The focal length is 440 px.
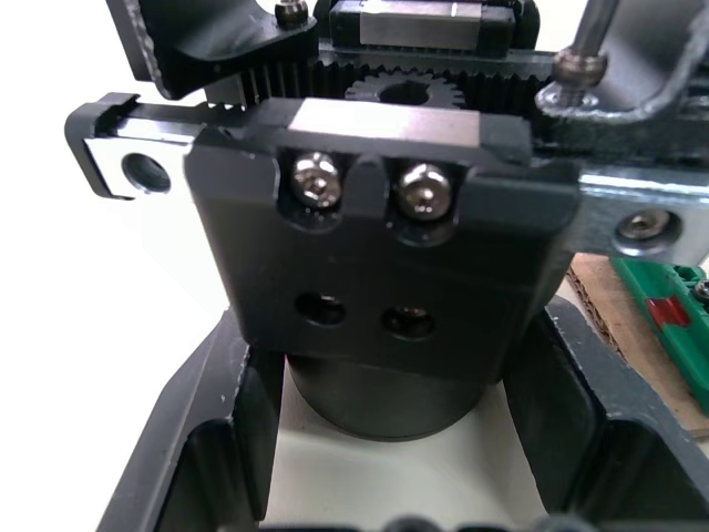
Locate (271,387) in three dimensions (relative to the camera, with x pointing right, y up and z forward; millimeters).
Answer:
(-14, -20, 73)

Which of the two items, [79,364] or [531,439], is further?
[79,364]

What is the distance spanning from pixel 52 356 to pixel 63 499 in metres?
0.035

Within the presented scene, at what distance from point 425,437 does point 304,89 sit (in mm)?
70

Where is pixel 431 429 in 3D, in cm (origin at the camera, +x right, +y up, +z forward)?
(1.4, -3.1, 8.3)

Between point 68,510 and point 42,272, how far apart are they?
68 mm

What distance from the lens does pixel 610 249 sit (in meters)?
0.054

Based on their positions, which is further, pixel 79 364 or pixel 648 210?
pixel 79 364

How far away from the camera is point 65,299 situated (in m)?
0.113

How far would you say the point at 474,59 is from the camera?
0.066 m

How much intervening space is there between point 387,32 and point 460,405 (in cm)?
6.2

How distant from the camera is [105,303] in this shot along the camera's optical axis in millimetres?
112

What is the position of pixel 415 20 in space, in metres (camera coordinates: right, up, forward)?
(0.009, 0.037, 0.066)

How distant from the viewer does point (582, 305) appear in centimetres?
11.3

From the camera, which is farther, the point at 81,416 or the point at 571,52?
the point at 81,416

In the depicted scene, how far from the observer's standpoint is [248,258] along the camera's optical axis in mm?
49

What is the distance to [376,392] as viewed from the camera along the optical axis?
70mm

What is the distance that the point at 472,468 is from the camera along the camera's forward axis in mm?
85

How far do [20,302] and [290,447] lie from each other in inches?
3.27

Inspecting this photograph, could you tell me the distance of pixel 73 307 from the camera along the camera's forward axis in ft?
0.364

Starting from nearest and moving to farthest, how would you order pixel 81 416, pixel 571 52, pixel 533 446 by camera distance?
pixel 571 52 → pixel 533 446 → pixel 81 416

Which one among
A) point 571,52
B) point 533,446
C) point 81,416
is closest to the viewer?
point 571,52

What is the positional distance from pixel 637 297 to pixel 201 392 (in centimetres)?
10.1
